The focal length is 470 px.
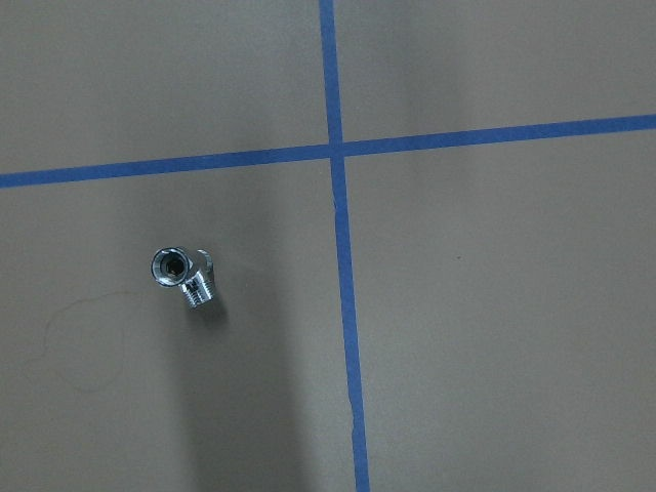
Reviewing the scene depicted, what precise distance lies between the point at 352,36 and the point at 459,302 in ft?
0.675

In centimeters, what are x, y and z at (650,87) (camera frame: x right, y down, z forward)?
(22.6, -11.0, 33.0)

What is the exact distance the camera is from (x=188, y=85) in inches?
13.45

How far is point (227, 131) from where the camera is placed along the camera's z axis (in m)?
0.342

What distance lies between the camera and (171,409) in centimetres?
35.6

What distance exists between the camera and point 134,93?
343mm

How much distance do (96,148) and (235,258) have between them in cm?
13.0

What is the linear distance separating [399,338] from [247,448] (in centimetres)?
14.1

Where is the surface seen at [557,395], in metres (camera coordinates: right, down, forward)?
(0.167, 0.110, 0.344)

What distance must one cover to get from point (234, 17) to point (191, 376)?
26.4 centimetres

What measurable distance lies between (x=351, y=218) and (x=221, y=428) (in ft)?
0.607

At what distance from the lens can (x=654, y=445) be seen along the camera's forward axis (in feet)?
1.129

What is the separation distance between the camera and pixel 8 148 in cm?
34.9

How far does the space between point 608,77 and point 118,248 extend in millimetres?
372

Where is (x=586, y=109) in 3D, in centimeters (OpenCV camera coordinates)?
(18.2, -9.5, 33.2)

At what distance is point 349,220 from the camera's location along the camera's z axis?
1.125 feet

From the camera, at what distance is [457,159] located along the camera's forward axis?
1.107ft

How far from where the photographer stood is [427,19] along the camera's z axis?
1.092 feet
